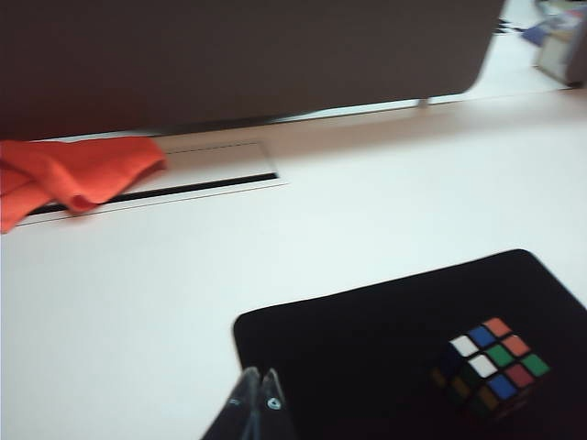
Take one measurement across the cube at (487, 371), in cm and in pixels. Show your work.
Real size ≈ 7.7 cm
Opposite edges: (456, 406), (519, 337)
Size in pixels = √((519 - 456)² + (406 - 337)²) = 93 px
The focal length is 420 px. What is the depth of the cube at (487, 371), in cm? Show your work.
Depth = focal length · real size / size in pixels = 420 · 7.7 / 93 = 34.8 cm
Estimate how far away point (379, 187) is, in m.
0.58
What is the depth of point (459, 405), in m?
0.35
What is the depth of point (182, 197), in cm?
53.3
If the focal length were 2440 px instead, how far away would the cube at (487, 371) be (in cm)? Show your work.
Depth = focal length · real size / size in pixels = 2440 · 7.7 / 93 = 202.0 cm
